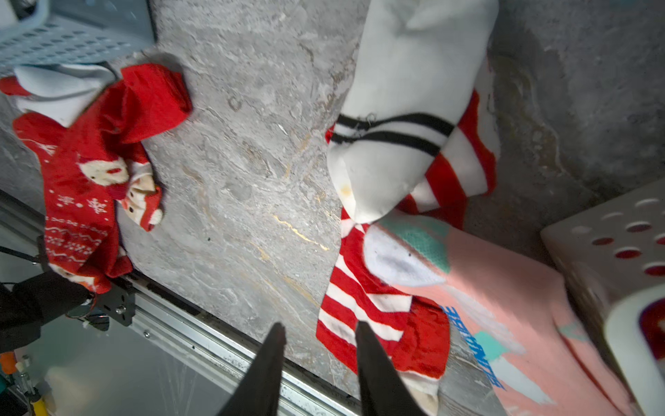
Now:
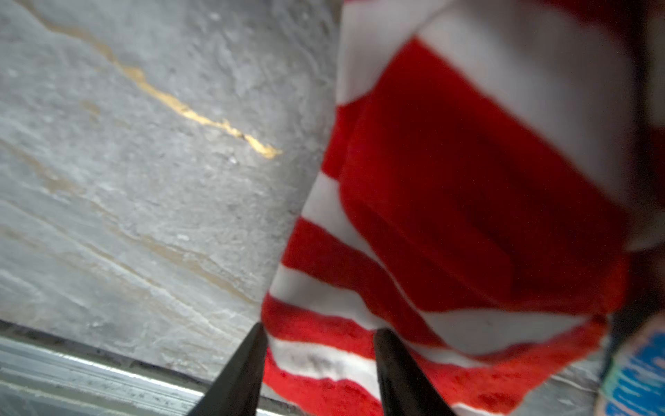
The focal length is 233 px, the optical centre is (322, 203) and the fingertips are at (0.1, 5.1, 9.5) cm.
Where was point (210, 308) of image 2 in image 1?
[301, 309]
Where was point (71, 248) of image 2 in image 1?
[258, 279]
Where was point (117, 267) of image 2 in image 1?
[271, 287]
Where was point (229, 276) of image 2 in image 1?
[310, 292]
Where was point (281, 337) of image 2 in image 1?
[328, 313]
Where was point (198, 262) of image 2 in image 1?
[300, 286]
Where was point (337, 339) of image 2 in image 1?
[348, 320]
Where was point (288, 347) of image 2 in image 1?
[331, 318]
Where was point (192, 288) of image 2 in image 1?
[295, 298]
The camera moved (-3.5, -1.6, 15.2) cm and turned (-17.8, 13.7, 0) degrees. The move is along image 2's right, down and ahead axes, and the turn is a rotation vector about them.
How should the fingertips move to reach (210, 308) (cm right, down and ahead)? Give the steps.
Match in image 1: (301, 309)
Lens distortion: small, but non-square pixels can throw off triangulation
Estimated depth ~ 9.7 cm
Right of the camera ~ -4.6 cm
Down from the camera ~ 4.1 cm
Offset = (right, down, depth) - fingertips = (-4.6, 4.1, 9.7) - (0.1, 5.1, 9.5) = (-4.7, -1.0, 0.2) cm
Is that point where the fingertips would close? maybe
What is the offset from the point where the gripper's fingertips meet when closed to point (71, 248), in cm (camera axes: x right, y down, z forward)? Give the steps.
Match in image 1: (258, 279)
Lens distortion: small
Corrected for the turn = (258, 279) rotated by (17.8, -13.7, 0) degrees = (198, 207)
Parallax in x = 198 - 71 = 127 px
Pixels from centre = 198 - 322 = -124 px
Depth = (focal length * move right - pixels from centre * move ahead) / parallax = (233 * (-3.5) - (-124) * 15.2) / 127 = (-815.5 - (-1884.8)) / 127 = 1069.3 / 127 = 8.4 cm
Right of the camera = (x - centre x) * depth / focal length = (71 - 322) * 8.4 / 233 = -9.0 cm
Down from the camera = (y - centre y) * depth / focal length = (248 - 203) * 8.4 / 233 = 1.6 cm
Offset = (right, down, depth) - fingertips = (-9.0, 1.6, 8.4) - (0.1, 5.1, 9.5) = (-9.1, -3.5, -1.1) cm
Is that point where the fingertips would close? no
